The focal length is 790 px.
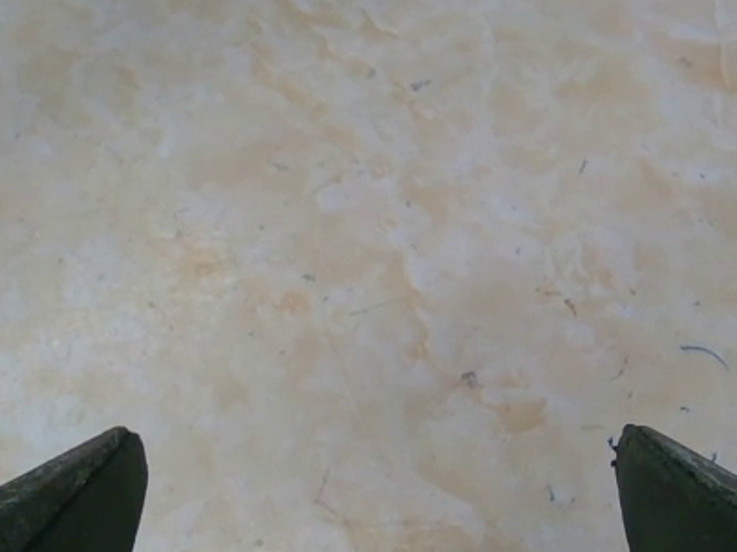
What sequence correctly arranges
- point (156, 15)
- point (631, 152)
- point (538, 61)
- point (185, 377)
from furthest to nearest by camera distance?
point (156, 15) > point (538, 61) > point (631, 152) > point (185, 377)

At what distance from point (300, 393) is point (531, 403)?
0.098 m

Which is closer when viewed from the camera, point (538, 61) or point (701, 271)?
point (701, 271)

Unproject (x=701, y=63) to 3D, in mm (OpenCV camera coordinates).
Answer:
(168, -107, 399)

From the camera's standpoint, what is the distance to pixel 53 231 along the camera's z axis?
0.381 m

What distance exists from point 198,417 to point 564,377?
158mm

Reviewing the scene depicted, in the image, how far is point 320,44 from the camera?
418 mm

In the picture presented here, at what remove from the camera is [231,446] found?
1.087ft

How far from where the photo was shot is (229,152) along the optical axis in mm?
393

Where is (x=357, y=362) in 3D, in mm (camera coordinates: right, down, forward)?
(-4, 38, 343)

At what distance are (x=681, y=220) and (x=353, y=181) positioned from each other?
0.154 meters

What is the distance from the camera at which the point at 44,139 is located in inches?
15.87

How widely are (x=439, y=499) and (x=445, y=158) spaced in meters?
0.163

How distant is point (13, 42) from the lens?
43.0cm

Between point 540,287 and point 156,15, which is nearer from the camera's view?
point 540,287

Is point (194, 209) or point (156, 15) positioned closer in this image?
point (194, 209)

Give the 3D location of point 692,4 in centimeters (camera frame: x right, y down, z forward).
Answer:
(16.9, -14.1, 41.4)

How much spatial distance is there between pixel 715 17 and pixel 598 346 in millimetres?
195

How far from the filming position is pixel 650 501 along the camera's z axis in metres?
0.127

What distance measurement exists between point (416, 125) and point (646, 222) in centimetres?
11.9

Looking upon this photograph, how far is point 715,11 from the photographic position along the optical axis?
0.412 m

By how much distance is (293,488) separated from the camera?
322 millimetres

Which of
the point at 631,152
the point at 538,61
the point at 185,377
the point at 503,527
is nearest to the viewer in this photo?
the point at 503,527
